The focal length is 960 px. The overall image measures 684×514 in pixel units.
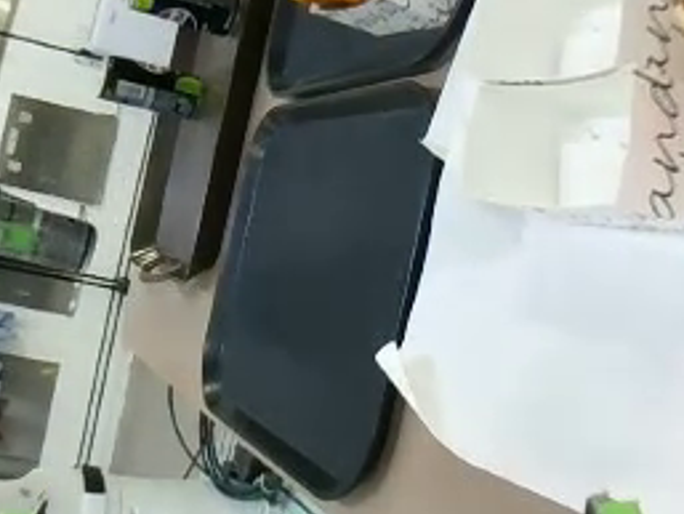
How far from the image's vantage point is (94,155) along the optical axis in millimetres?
3622

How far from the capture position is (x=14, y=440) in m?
3.727

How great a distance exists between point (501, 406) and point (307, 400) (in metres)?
0.257

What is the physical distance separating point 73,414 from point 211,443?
2.879 meters

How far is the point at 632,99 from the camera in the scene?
0.328m

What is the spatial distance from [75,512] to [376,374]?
0.550 meters

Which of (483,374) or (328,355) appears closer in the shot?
(483,374)

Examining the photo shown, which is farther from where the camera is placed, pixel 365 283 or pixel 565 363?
pixel 365 283

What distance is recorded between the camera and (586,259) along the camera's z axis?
0.405m

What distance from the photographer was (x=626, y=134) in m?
0.328

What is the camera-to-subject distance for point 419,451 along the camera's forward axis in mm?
517

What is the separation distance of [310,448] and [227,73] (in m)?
0.502

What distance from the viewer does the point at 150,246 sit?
1.119 m

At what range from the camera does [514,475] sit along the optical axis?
395mm

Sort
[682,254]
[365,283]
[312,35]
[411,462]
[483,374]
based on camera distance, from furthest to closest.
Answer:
[312,35], [365,283], [411,462], [483,374], [682,254]

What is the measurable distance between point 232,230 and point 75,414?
3.160m

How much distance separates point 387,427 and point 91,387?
342.6cm

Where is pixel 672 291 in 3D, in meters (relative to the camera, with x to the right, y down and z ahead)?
(0.127, 0.013, 0.356)

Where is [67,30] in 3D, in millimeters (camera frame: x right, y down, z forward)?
(-1092, -907, 3678)

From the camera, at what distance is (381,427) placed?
55.1cm

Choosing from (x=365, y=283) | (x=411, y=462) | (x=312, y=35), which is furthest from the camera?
(x=312, y=35)

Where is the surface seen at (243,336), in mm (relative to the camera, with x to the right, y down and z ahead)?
(-81, 66, 791)

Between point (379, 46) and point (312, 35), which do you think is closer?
point (379, 46)
